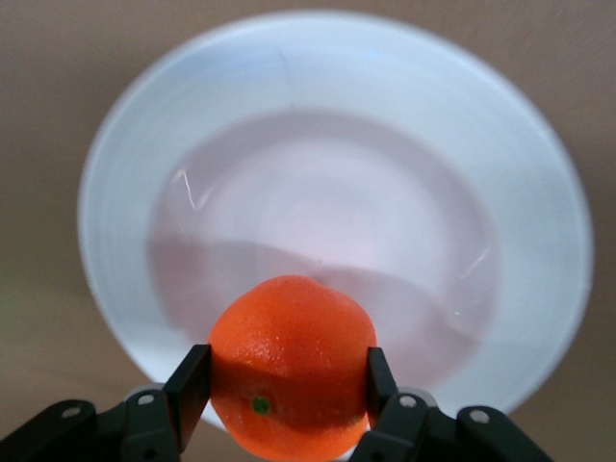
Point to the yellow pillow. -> not visible
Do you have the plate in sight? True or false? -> true
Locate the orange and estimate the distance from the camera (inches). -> (293,367), 5.3 inches
